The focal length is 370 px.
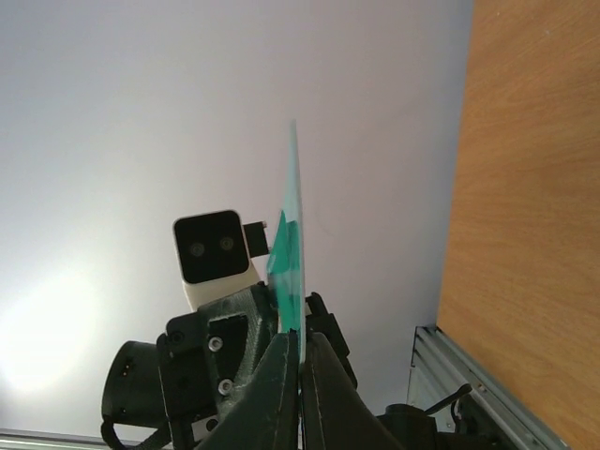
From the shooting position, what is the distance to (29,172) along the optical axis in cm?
67.4

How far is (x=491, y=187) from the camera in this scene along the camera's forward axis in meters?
0.476

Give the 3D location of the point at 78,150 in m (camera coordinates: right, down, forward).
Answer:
(-0.401, -0.132, 0.669)

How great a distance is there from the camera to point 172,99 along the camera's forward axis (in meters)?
0.661

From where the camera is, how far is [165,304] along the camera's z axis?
69.2 cm

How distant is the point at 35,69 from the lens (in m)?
0.655

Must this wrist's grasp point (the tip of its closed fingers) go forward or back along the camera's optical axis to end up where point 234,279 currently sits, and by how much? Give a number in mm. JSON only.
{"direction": "forward", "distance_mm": 128}

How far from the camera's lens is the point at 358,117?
2.174 feet

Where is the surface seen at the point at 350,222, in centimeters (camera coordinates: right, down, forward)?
(9.7, 0.1, 67.5)

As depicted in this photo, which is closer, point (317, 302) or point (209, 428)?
point (209, 428)

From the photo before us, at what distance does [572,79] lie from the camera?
34.7cm

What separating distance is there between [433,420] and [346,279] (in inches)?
12.34

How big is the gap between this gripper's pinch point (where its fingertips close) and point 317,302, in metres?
0.140

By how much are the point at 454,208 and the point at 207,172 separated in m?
0.427

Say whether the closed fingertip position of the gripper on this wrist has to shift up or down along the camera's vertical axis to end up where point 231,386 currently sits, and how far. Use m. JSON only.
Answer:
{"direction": "down", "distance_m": 0.043}

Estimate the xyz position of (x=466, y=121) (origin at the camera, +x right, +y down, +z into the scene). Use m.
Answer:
(0.264, -0.158, 0.573)

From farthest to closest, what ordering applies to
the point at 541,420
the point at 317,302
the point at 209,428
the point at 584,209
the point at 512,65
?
1. the point at 512,65
2. the point at 541,420
3. the point at 584,209
4. the point at 317,302
5. the point at 209,428

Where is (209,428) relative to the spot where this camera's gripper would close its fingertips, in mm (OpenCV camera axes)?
(-45, 70, 88)

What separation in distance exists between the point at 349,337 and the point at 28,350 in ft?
2.032

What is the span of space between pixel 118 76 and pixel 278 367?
2.382 ft

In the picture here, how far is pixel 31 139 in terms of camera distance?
668 mm

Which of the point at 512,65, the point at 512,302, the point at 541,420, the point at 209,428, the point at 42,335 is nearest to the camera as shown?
the point at 209,428

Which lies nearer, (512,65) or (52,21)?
(512,65)

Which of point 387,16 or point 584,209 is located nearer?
point 584,209

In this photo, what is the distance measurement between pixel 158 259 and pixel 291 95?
15.22 inches

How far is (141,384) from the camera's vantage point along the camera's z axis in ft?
0.816

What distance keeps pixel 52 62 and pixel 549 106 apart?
30.40 inches
